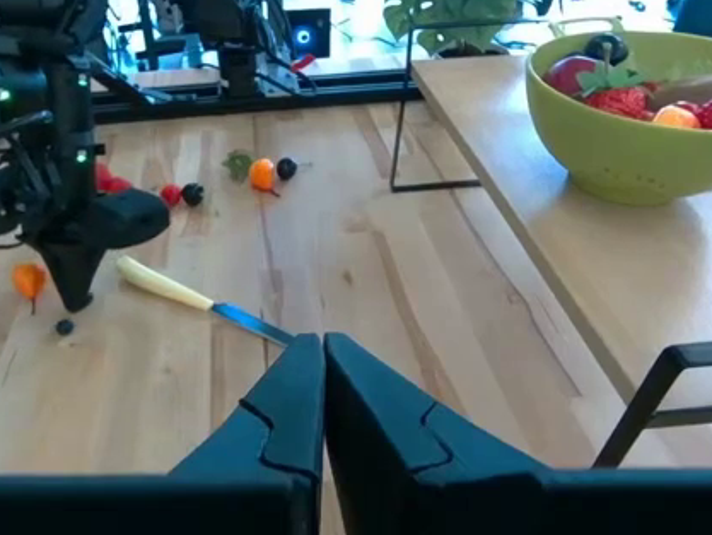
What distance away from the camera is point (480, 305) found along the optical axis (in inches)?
19.81

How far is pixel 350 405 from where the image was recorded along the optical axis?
84 millimetres

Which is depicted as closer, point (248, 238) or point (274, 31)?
point (248, 238)

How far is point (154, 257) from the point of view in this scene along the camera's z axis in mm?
527

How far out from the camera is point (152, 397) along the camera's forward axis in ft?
1.324

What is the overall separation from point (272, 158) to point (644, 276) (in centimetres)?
46.8

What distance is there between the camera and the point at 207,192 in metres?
0.619

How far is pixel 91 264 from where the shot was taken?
446 mm

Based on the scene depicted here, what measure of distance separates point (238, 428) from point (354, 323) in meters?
0.410

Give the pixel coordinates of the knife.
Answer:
[198, 298]

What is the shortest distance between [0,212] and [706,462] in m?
0.510

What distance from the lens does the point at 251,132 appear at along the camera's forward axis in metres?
0.733

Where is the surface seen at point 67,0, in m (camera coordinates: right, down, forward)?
(-0.200, -0.186, 0.360)

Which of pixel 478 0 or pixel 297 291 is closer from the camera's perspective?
pixel 297 291

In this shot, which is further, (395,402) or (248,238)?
(248,238)

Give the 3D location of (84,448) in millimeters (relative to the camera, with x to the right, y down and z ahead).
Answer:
(-191, 128, 367)

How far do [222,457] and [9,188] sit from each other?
39.4 cm

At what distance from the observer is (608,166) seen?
1.072ft
